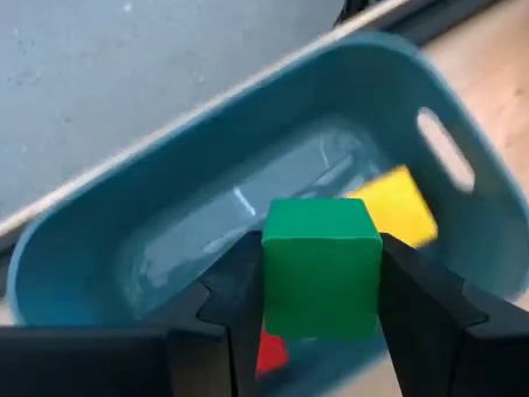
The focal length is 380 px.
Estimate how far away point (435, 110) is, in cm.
13.2
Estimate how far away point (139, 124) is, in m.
0.986
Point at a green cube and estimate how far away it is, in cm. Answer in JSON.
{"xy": [322, 245], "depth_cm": 9.0}
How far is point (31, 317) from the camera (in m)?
0.111
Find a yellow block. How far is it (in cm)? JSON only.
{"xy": [390, 196], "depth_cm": 14.5}
